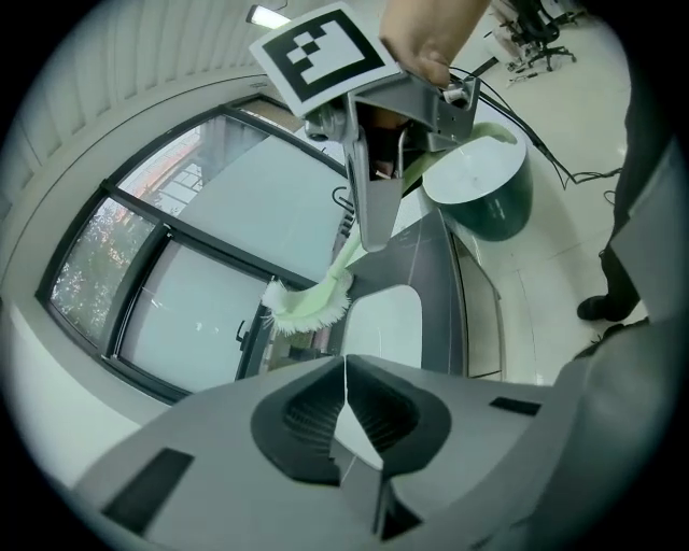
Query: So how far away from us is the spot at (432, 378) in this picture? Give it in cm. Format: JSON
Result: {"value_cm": 6.4}
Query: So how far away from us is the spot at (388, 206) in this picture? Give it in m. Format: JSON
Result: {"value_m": 0.126}
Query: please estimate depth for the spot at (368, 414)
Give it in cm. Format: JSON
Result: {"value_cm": 8.0}
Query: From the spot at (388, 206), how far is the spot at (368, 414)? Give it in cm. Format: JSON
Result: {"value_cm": 15.1}
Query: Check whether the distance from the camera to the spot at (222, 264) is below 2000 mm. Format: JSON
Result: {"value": true}
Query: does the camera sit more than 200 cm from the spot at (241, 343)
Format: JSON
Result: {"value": false}
